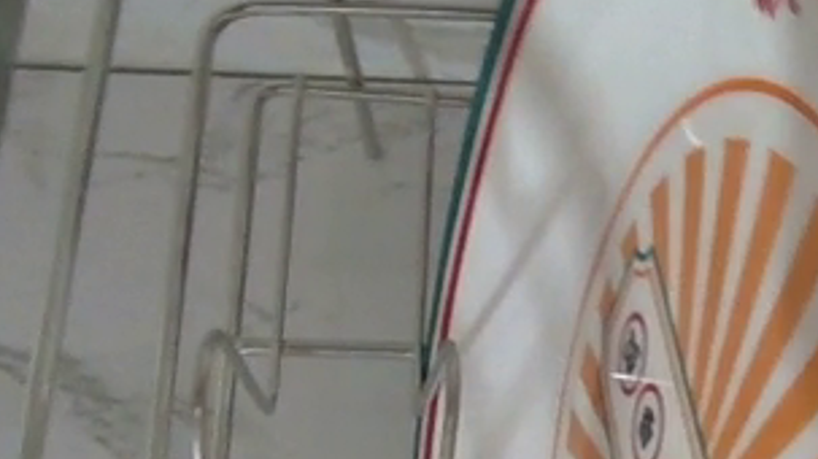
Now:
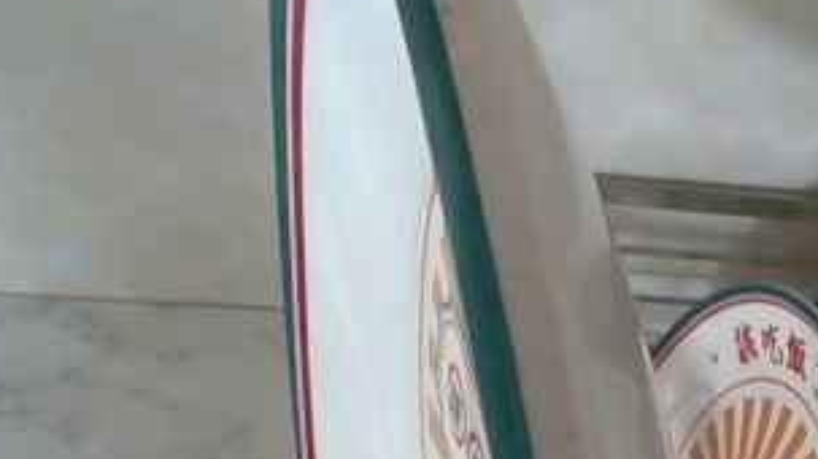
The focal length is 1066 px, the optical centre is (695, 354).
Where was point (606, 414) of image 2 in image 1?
moved
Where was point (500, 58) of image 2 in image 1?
moved
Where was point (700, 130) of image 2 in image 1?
out of view
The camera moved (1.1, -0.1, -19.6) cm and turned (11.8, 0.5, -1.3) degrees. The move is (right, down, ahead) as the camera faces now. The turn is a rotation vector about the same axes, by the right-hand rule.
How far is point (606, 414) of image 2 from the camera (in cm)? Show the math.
Same point in image 1: it moved, so can't triangulate
Estimated depth ≈ 6.1 cm
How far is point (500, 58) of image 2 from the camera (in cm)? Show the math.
Same point in image 1: it moved, so can't triangulate
Estimated depth ≈ 6.6 cm
